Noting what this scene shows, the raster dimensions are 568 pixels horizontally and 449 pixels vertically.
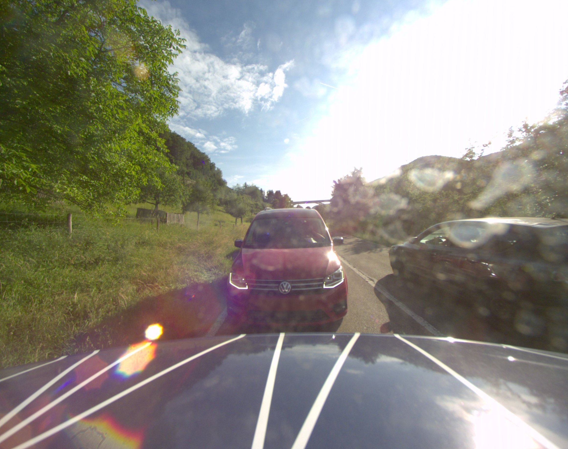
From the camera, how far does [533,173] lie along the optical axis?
266 inches

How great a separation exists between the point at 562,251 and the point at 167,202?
1674 cm

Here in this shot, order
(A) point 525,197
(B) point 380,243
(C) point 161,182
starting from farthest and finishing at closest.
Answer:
(C) point 161,182 → (B) point 380,243 → (A) point 525,197

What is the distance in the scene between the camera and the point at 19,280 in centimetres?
383

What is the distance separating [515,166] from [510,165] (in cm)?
20

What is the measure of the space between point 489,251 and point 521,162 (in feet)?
28.8

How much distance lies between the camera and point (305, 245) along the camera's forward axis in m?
4.82

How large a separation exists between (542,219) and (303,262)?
6013 millimetres

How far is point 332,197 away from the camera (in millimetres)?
32902

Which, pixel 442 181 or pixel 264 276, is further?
pixel 442 181

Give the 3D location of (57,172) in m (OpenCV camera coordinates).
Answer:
(-7.50, -1.71, 7.30)

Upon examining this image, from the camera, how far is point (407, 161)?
68.4ft

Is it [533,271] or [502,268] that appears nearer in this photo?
[533,271]

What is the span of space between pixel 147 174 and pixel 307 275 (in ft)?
29.4

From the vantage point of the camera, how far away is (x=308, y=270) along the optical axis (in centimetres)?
313

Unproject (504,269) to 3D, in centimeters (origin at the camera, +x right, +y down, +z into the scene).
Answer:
(287, 59, 292)

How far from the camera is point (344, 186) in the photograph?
30.9 metres

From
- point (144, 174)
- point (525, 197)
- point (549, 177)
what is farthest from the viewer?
point (144, 174)

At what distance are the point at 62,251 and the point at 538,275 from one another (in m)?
8.69

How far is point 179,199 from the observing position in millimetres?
16090

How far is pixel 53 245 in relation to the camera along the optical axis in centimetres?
523

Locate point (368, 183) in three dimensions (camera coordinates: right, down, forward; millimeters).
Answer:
(12445, -6051, 32836)

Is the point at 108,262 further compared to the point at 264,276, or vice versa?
the point at 108,262
